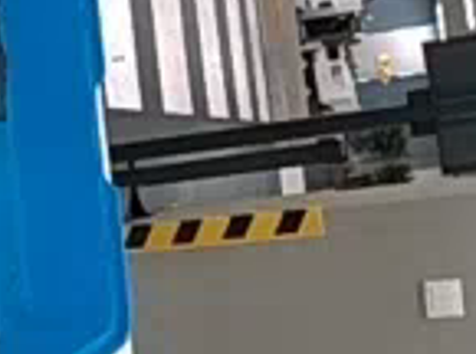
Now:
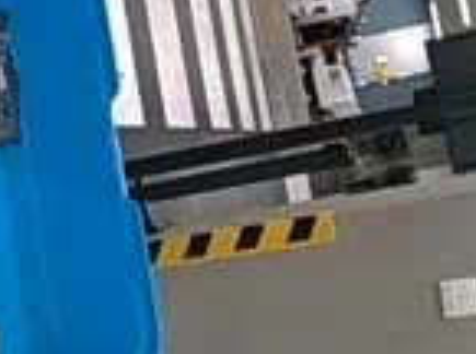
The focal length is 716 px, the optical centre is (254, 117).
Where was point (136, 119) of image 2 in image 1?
[133, 103]
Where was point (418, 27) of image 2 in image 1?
[422, 27]
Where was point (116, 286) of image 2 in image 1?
[90, 265]
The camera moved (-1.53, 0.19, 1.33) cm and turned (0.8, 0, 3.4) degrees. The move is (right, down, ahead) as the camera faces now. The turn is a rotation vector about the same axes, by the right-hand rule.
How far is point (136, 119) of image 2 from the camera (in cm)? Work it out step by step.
Same point in image 1: (133, 103)
Lens distortion: small
Without the rotation = (133, 103) rotated by (-0.8, 0, -3.4) degrees = (133, 120)
Shift in x = 133 − 136 = -3 px, too small to triangulate
Depth by eye ≈ 312.6 cm
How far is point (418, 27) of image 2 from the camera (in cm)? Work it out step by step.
Same point in image 1: (422, 27)
Lens distortion: small
Without the rotation = (422, 27) rotated by (-0.8, 0, -3.4) degrees = (416, 27)
Shift in x = 416 − 418 = -2 px, too small to triangulate
Depth by eye ≈ 795.2 cm
